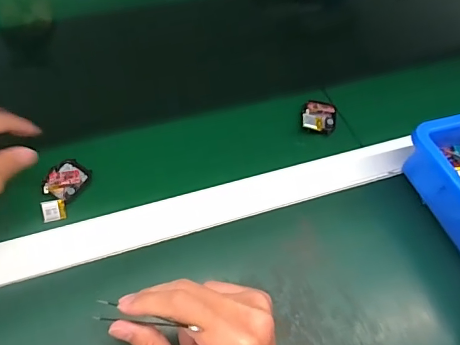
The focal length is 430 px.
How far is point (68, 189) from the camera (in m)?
0.42
